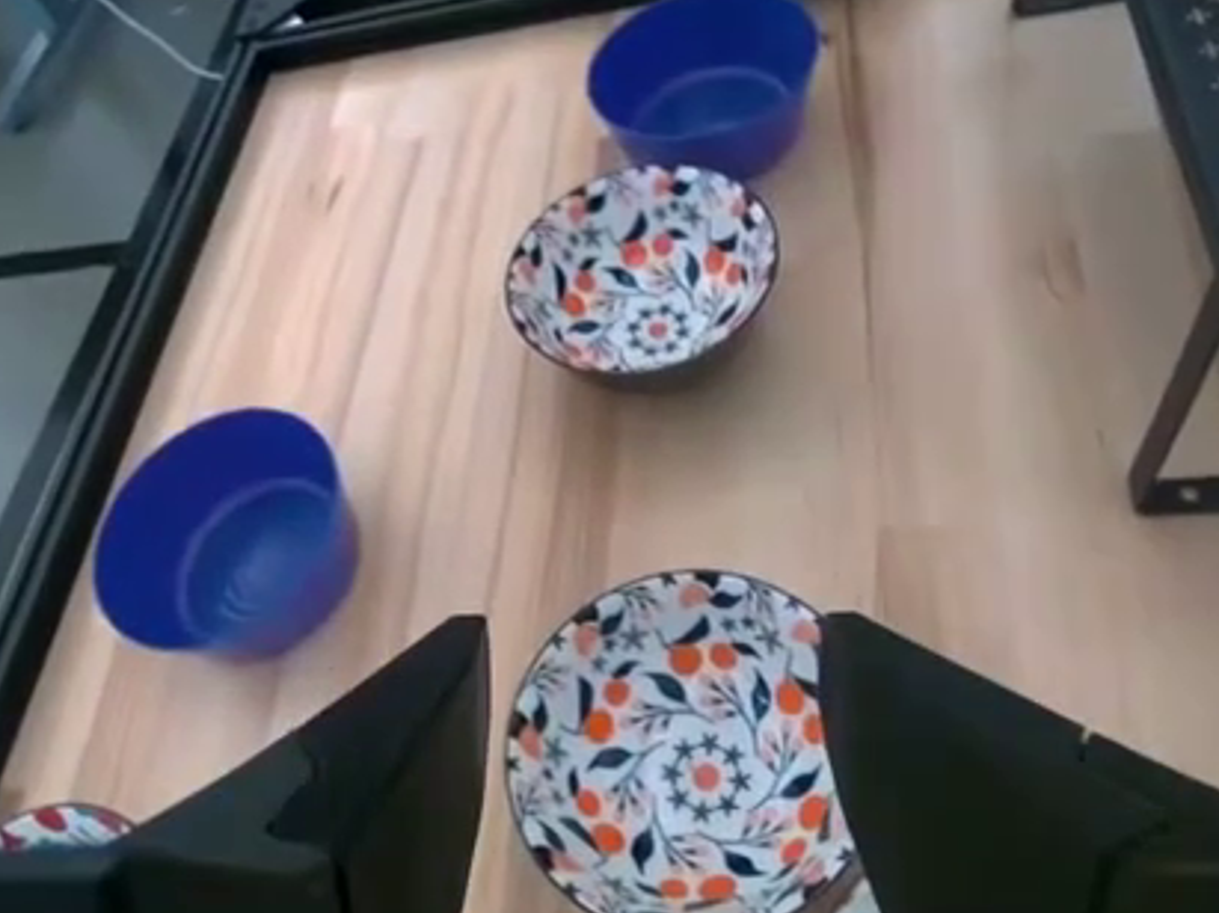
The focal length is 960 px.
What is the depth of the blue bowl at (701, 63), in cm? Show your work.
True size ≈ 11.3 cm
Edges: (594, 57), (805, 90)
Size in pixels = √((805 - 594)² + (90 - 57)²) = 214 px
Distance from the camera = focal length × true size / size in pixels = 960 × 11.3 / 214 = 50.7 cm
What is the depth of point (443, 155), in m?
0.573
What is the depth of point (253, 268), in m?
0.566
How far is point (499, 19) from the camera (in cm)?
62.1
